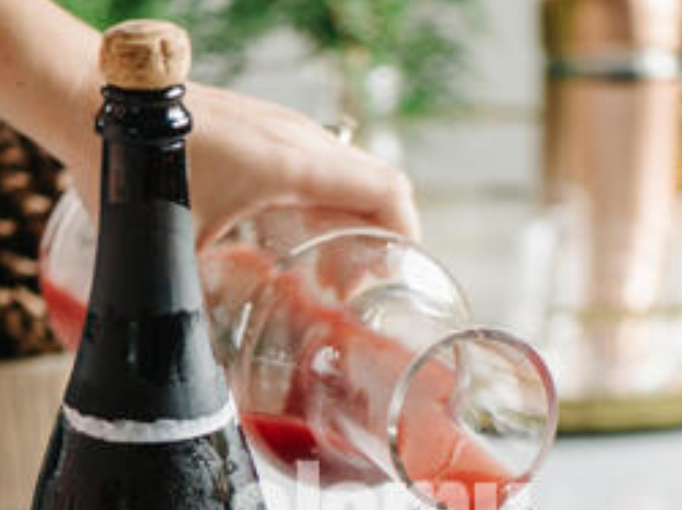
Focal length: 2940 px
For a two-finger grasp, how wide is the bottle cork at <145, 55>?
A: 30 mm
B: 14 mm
A: 30 mm
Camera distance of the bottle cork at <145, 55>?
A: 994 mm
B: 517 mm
A: 994 mm
